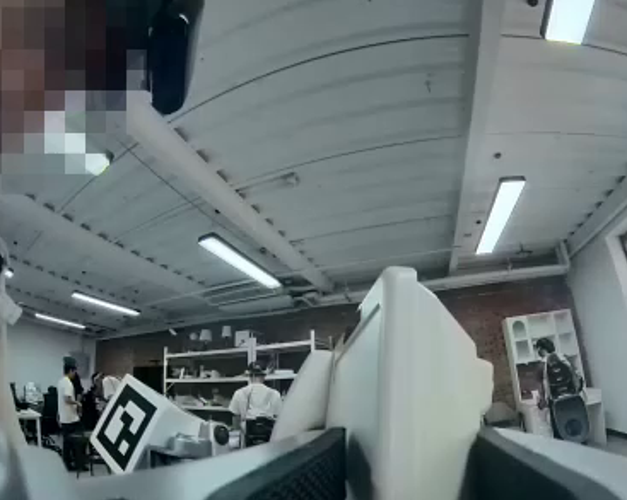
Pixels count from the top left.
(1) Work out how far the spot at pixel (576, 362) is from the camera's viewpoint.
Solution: About 1.97 metres
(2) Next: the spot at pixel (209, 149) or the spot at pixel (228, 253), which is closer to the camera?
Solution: The spot at pixel (209, 149)
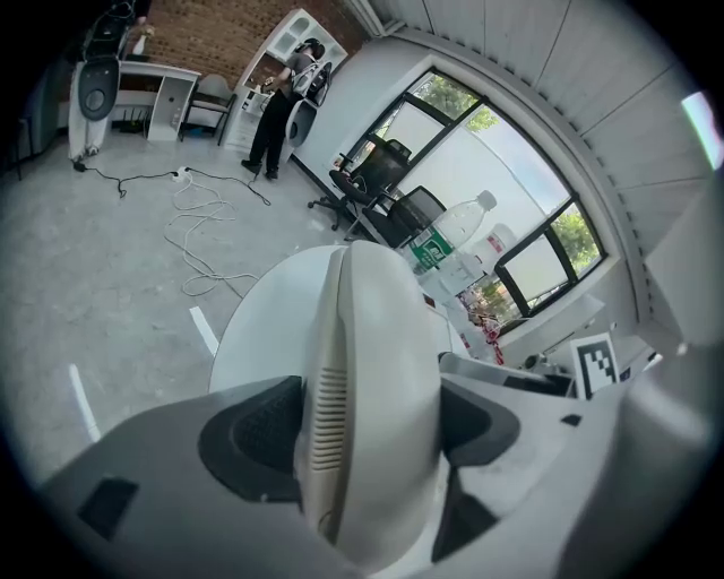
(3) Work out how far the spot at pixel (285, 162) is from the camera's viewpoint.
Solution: About 2.16 metres
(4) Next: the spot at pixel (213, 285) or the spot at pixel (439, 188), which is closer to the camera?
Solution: The spot at pixel (213, 285)
